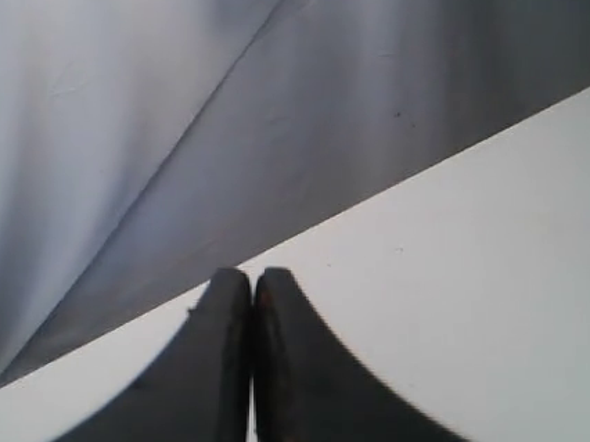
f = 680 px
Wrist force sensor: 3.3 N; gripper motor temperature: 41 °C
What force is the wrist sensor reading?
3.3 N
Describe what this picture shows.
A dark gripper points over a bare, pale surface, with a grey, curtain-like cloth hanging behind it.
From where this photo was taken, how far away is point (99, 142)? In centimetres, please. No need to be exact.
about 117 cm
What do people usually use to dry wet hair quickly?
A hair dryer
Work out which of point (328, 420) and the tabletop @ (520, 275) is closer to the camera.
point (328, 420)
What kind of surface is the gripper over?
A plain, pale flat surface
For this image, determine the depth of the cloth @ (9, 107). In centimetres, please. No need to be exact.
about 113 cm
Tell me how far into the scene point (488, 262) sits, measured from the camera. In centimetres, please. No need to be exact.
about 53 cm
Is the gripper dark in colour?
Yes, the gripper looks black or dark grey.
